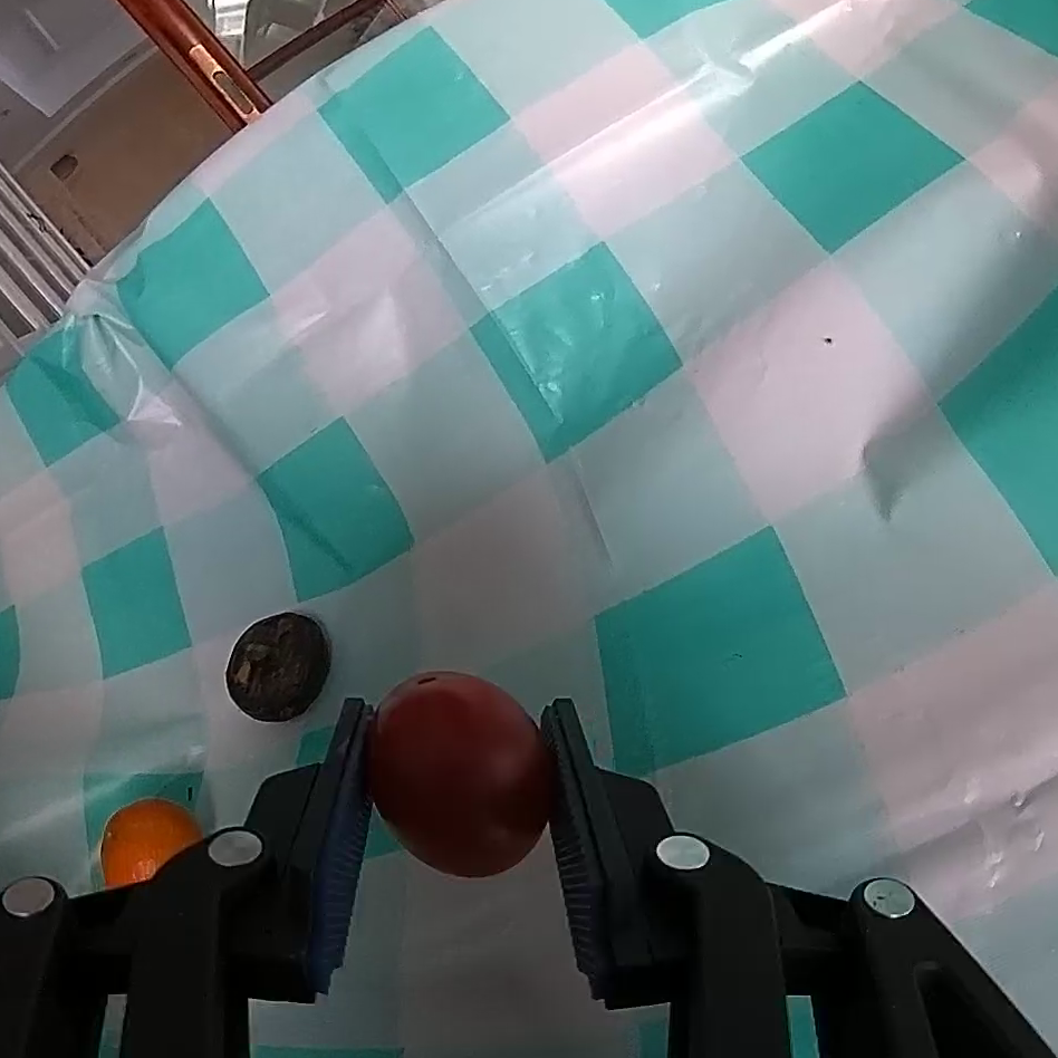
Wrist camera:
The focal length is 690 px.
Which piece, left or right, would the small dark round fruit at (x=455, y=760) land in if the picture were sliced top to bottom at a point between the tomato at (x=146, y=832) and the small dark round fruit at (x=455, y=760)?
Right.
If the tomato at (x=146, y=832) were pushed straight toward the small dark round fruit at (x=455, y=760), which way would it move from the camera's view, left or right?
Right.
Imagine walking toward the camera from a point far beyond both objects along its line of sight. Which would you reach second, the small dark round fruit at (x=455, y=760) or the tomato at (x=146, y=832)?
The small dark round fruit.
